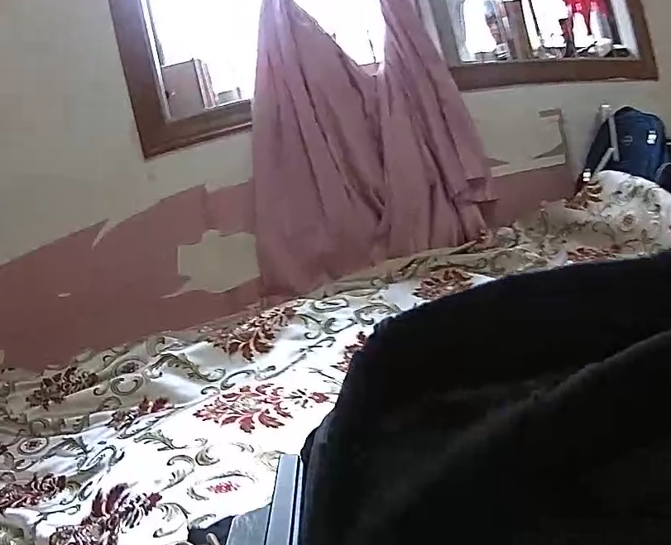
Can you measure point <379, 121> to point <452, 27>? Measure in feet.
Approximately 1.4 ft.
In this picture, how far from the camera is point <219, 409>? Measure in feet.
Maybe 2.3 ft.
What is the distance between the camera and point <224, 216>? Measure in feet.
4.5 ft or so.
